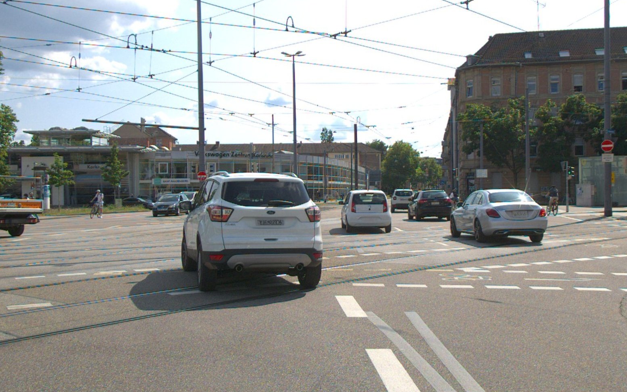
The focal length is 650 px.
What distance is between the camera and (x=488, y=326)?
23.7 ft

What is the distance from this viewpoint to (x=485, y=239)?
17.8 meters

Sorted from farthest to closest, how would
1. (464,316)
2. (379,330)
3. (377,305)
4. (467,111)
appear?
(467,111), (377,305), (464,316), (379,330)

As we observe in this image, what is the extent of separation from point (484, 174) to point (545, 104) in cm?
1094

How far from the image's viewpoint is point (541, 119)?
2993 inches

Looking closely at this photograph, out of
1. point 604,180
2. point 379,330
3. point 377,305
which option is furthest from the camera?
point 604,180

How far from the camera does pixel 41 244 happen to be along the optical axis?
19.4m

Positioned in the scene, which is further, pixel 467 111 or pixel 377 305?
pixel 467 111

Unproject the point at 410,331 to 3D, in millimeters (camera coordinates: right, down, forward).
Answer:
(1038, 1380, 6977)

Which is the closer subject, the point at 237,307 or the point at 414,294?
the point at 237,307

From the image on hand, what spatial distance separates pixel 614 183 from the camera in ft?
183

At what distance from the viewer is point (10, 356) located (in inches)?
229

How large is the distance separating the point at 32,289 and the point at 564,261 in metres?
10.2

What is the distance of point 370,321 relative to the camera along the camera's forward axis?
7505 millimetres

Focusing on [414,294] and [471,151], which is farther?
[471,151]

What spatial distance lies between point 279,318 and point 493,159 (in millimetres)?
66100

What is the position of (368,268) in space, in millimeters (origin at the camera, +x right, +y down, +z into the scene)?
(1044, 1292, 12286)

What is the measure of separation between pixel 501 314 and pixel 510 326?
553mm

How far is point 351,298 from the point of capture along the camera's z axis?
8983mm

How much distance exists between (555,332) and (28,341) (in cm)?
542

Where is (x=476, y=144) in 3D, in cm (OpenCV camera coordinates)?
(1763, -528, 7066)

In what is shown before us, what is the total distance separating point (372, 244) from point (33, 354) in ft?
41.3

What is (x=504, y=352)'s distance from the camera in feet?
20.1
